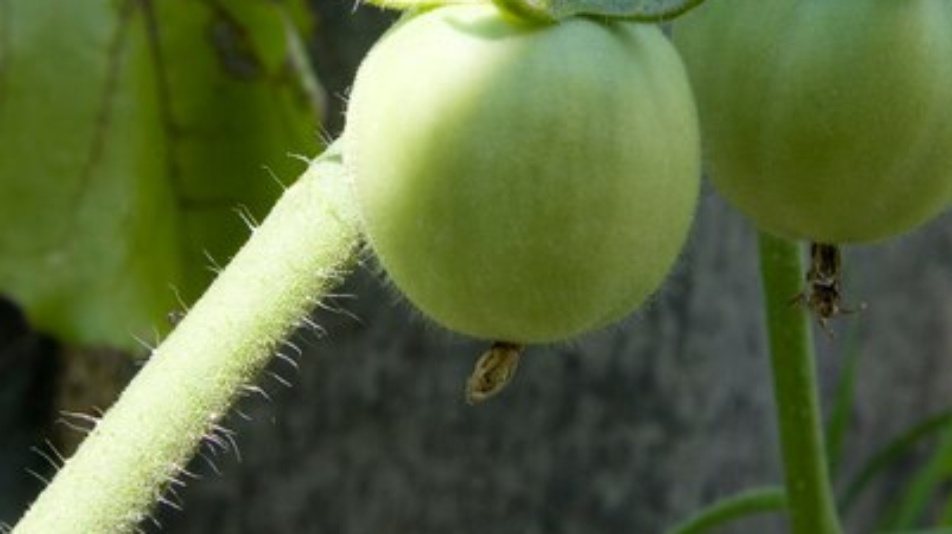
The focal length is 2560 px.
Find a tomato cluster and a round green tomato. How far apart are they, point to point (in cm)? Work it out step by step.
Tomato cluster: at (639, 119), depth ≈ 27.6 cm
Round green tomato: at (523, 167), depth ≈ 27.5 cm
Offset in the image plane ≈ 1.4 cm
Depth offset = 27.6 - 27.5 = 0.1 cm
Total distance = √(offset in the image plane² + depth offset²) = √(1.4² + 0.1²) = 1.4 cm
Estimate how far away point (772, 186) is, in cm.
30.3
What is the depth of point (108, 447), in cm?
30.1
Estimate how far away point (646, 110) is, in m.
0.277
